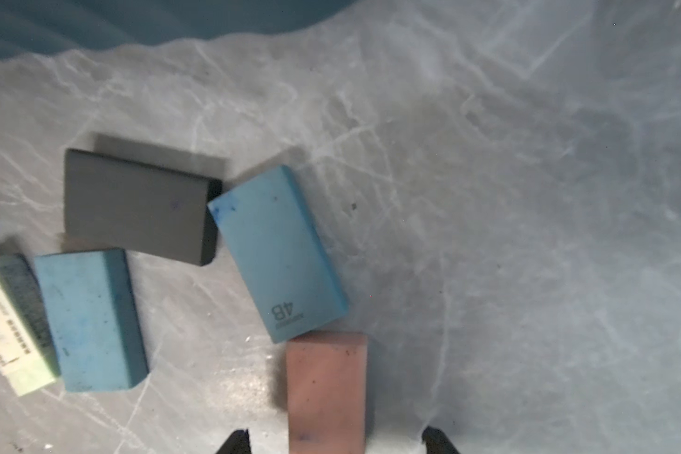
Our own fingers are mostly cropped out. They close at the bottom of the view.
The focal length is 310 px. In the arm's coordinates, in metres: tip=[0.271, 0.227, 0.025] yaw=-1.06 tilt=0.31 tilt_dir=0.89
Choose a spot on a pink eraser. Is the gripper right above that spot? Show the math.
Pink eraser: pixel (325, 407)
Going straight down, the gripper lands at: (341, 438)
Error right in the picture ≈ -0.004 m
Error up in the picture ≈ 0.011 m
Picture right, in the arm's axes = (cos(yaw), sin(yaw)) = (cos(-1.06), sin(-1.06)) = (0.489, -0.872)
Picture up, in the arm's axes = (-sin(yaw), cos(yaw)) = (0.872, 0.489)
Move = error right * picture right + error up * picture up = -0.004 * (0.489, -0.872) + 0.011 * (0.872, 0.489) = (0.008, 0.009) m
Goal = tip + move = (0.271, 0.227) + (0.008, 0.009) = (0.279, 0.236) m
Length of the move = sqrt(0.008^2 + 0.009^2) = 0.012 m
Lined up (within 0.02 m)? 0.012 < 0.02, so yes
